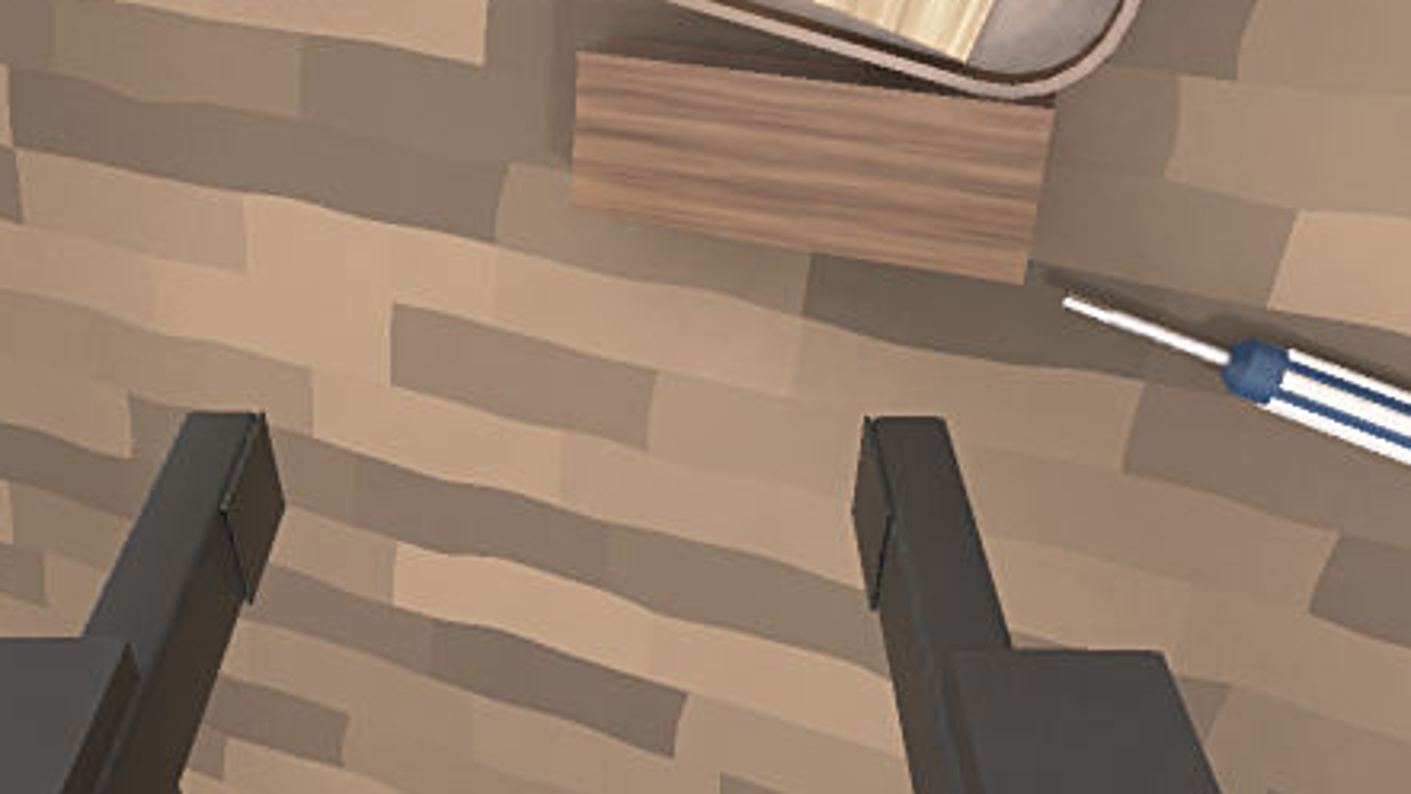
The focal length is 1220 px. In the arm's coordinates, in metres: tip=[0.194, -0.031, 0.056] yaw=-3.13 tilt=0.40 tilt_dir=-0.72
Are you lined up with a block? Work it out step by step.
Block: at (811, 155)
Spot straight below the gripper: (782, 193)
Offset right in the picture ≈ 0.006 m
Offset up in the picture ≈ 0.009 m
Picture right, in the arm's axes = (cos(yaw), sin(yaw)) = (cos(-3.13), sin(-3.13)) = (-1.000, -0.012)
Picture up, in the arm's axes = (-sin(yaw), cos(yaw)) = (0.012, -1.000)
Move = offset right * picture right + offset up * picture up = 0.006 * (-1.000, -0.012) + 0.009 * (0.012, -1.000) = (-0.006, -0.009) m
New position = tip + move = (0.194, -0.031) + (-0.006, -0.009) = (0.188, -0.040) m
Distance to move = sqrt((-0.006)^2 + (-0.009)^2) = 0.011 m
Lined up (within 0.02 m)? 0.011 < 0.02, so yes
